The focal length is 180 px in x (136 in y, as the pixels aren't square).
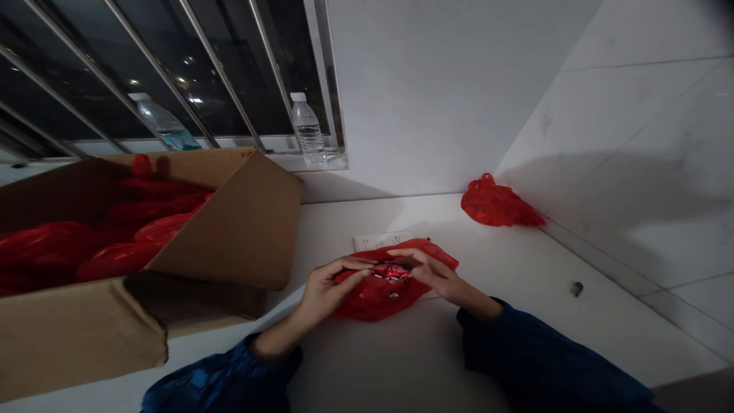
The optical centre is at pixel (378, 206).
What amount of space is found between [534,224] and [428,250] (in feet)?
1.264

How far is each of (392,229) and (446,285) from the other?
0.941 feet

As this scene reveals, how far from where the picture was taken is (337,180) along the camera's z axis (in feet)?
1.876

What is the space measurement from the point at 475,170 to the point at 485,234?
12.20 inches

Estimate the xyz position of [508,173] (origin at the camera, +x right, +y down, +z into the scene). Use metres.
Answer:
(0.442, -0.147, 0.616)

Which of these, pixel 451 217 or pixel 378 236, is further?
pixel 451 217

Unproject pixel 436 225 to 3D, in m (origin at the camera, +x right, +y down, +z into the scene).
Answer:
(0.170, 0.077, 0.533)

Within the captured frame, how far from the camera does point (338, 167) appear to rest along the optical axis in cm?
55.5

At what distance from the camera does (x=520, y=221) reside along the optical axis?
0.538m

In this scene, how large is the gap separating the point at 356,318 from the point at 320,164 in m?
0.521

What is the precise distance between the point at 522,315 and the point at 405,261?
183 millimetres

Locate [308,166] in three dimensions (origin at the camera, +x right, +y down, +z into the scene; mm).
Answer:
(-225, -171, 582)

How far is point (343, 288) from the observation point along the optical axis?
9.90 inches

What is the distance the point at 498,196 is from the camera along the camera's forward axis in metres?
0.577

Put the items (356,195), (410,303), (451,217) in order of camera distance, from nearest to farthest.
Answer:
(410,303), (451,217), (356,195)

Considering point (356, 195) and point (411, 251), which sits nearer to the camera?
point (411, 251)

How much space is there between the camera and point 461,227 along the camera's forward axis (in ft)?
1.734

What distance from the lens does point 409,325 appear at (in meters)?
0.321

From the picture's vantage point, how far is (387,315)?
0.312 metres

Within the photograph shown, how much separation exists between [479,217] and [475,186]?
0.200m

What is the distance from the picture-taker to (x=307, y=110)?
0.440m

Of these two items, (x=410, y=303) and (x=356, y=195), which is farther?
(x=356, y=195)

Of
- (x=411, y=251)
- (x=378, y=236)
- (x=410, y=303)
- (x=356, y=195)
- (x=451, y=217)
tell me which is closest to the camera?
(x=411, y=251)
